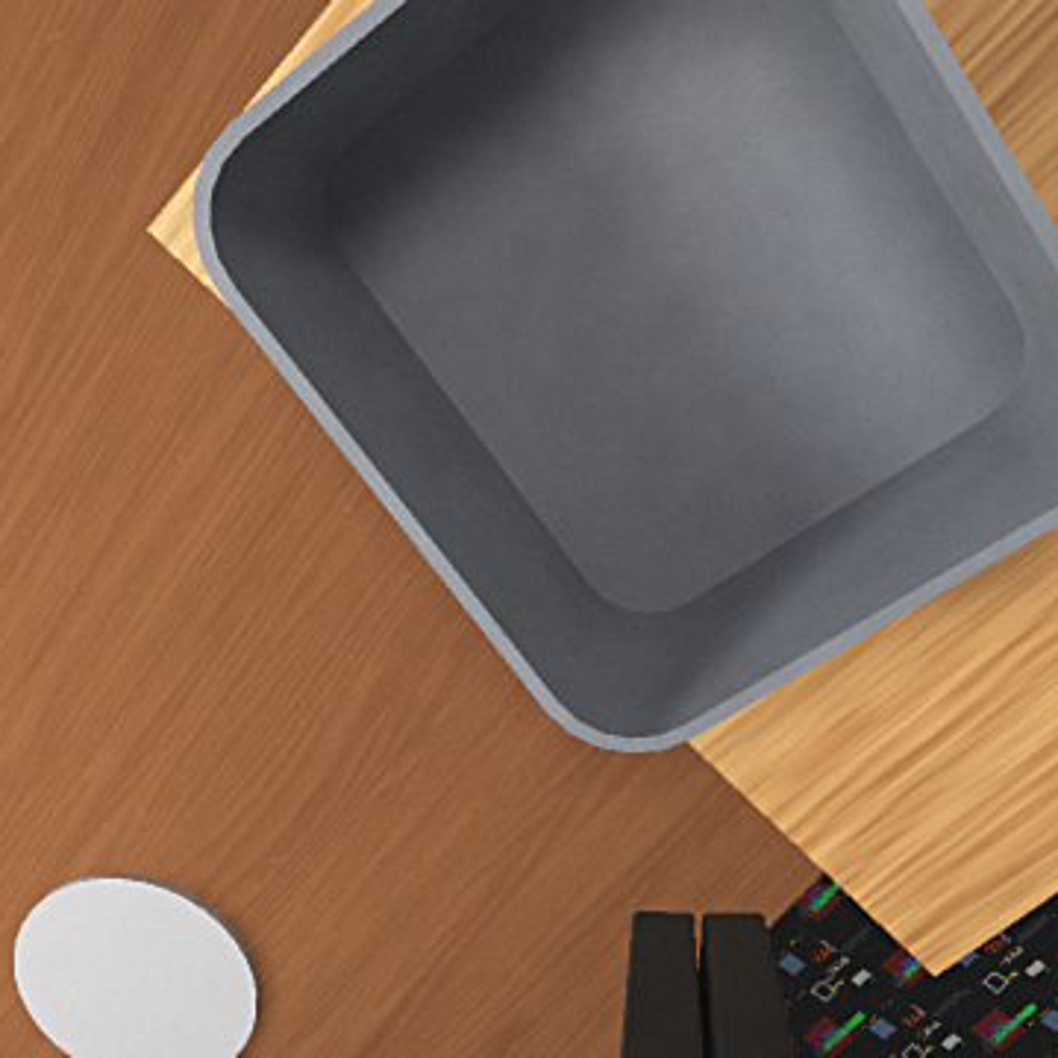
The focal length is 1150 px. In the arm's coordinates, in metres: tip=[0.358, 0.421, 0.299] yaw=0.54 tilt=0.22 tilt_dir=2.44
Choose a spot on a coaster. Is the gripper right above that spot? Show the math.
Coaster: pixel (136, 971)
Where the gripper would land: (701, 450)
Offset right in the picture ≈ -0.217 m
Offset up in the picture ≈ -0.216 m
Picture right, in the arm's axes = (cos(yaw), sin(yaw)) = (cos(0.54), sin(0.54)) = (0.858, 0.514)
Picture up, in the arm's axes = (-sin(yaw), cos(yaw)) = (-0.514, 0.858)
Move = offset right × picture right + offset up × picture up = -0.217 × (0.858, 0.514) + (-0.216) × (-0.514, 0.858) = (-0.075, -0.297) m
New position = tip + move = (0.358, 0.421) + (-0.075, -0.297) = (0.283, 0.124) m
Distance to move = √((-0.075)² + (-0.297)²) = 0.306 m
Lined up (within 0.02 m)? 0.306 ≥ 0.02, so no
